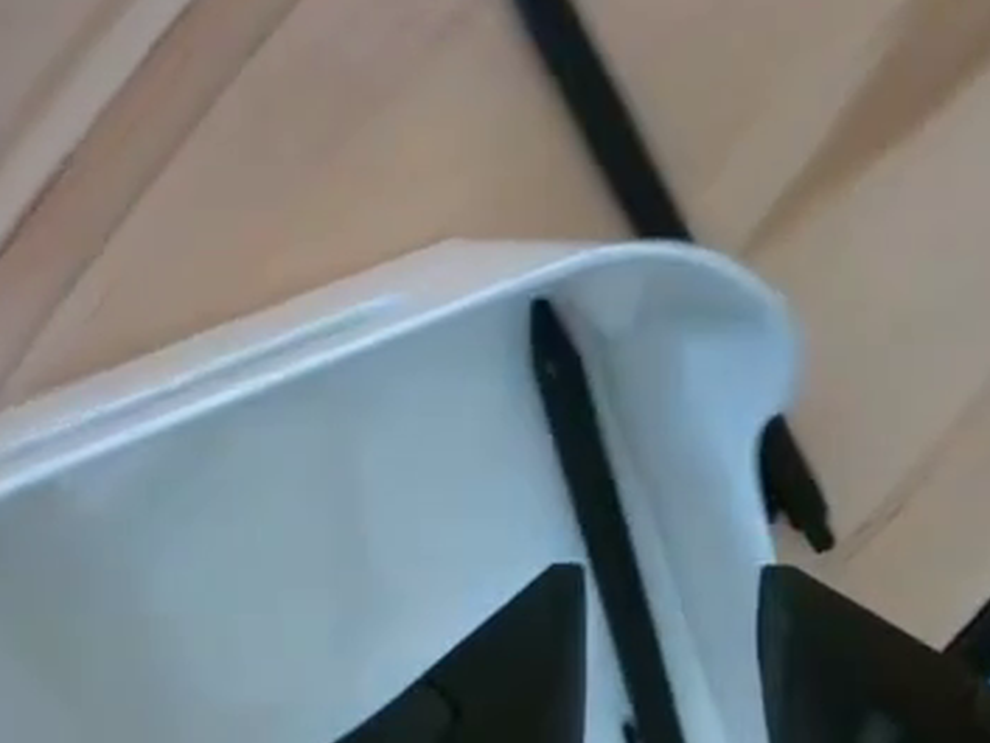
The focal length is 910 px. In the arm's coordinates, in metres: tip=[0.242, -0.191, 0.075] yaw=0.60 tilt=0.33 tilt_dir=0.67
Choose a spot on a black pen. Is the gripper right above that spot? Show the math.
Black pen: pixel (649, 735)
Going straight down, the gripper lands at: (519, 422)
Gap right in the picture ≈ 0.027 m
Gap up in the picture ≈ -0.079 m
Picture right, in the arm's axes = (cos(yaw), sin(yaw)) = (cos(0.60), sin(0.60)) = (0.825, 0.565)
Picture up, in the arm's axes = (-sin(yaw), cos(yaw)) = (-0.565, 0.825)
Move = gap right × picture right + gap up × picture up = 0.027 × (0.825, 0.565) + (-0.079) × (-0.565, 0.825) = (0.067, -0.050) m
New position = tip + move = (0.242, -0.191) + (0.067, -0.050) = (0.309, -0.241) m
Distance to move = √(0.067² + (-0.050)²) = 0.084 m
Lined up (within 0.02 m)? 0.084 ≥ 0.02, so no
